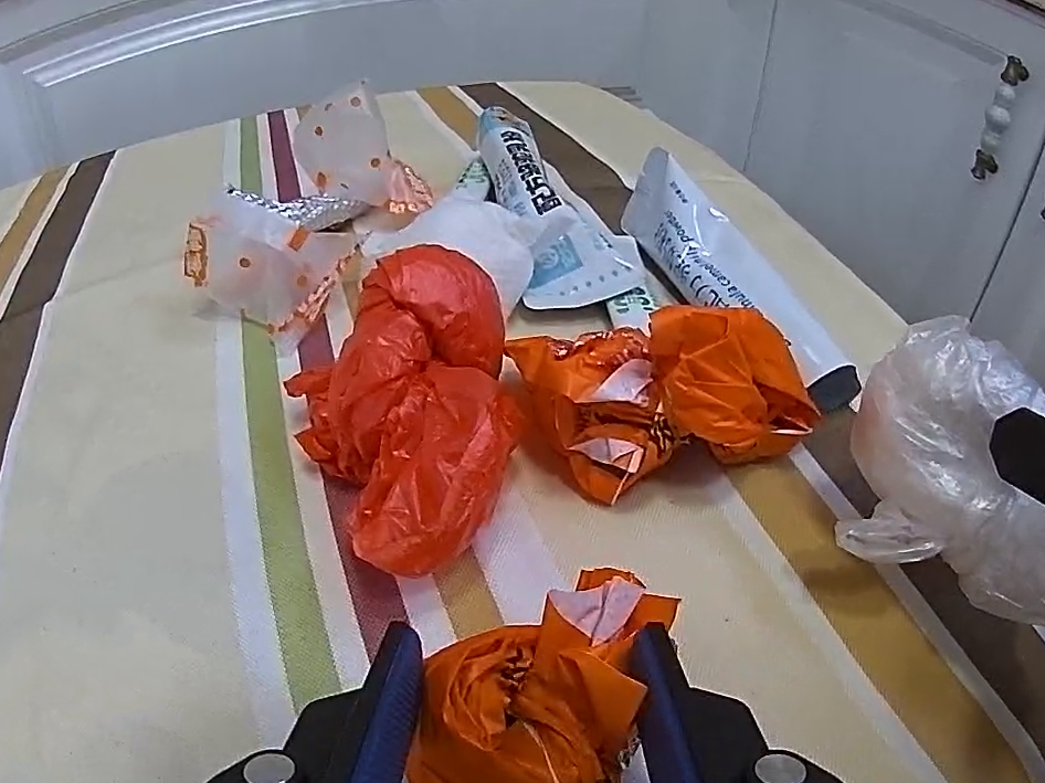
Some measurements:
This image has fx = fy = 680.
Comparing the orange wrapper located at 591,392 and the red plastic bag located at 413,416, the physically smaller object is the orange wrapper.
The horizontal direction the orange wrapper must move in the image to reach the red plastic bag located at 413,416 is left.
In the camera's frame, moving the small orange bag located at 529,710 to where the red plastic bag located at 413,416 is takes 2.6 centimeters to the left, 5.4 centimeters up and 4.2 centimeters forward.
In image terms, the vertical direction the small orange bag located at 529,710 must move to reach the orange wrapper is up.
